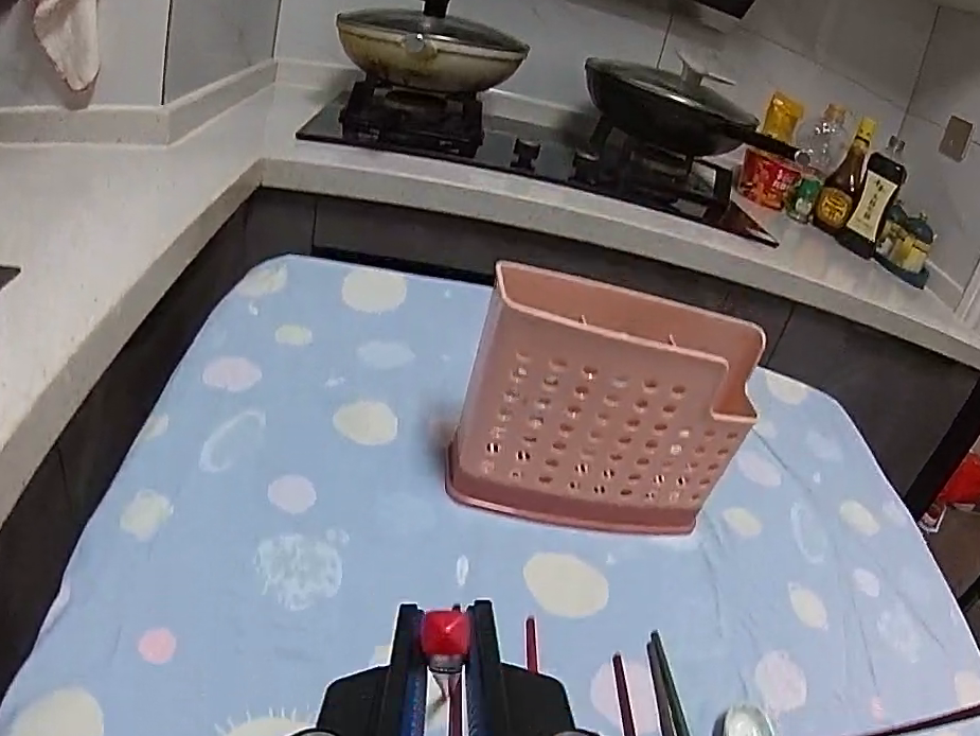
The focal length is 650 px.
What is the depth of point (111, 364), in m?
0.452
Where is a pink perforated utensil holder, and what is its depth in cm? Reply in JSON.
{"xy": [603, 410], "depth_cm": 37.0}
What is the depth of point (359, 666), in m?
0.315
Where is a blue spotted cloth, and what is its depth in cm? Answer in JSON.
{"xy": [230, 506], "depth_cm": 37.3}
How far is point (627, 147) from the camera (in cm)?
101.9
